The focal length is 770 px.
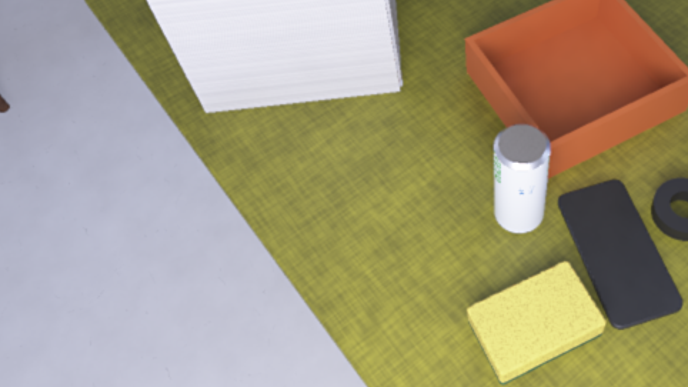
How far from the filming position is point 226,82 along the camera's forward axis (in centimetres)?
91.2

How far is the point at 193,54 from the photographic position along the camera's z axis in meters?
0.870

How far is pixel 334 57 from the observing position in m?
0.877

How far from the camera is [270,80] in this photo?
2.987 feet

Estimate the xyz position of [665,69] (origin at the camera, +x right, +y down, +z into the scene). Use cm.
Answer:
(36.8, -14.1, 83.8)

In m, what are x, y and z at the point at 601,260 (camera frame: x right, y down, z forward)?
(0.262, 0.069, 0.769)

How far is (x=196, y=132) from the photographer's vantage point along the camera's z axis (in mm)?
949

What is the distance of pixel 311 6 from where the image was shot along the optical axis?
0.806m

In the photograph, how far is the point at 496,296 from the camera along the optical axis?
74.4 centimetres

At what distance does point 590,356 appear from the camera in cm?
73.2

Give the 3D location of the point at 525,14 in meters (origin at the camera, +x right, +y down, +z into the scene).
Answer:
(0.215, -0.211, 0.882)

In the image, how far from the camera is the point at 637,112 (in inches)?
31.55
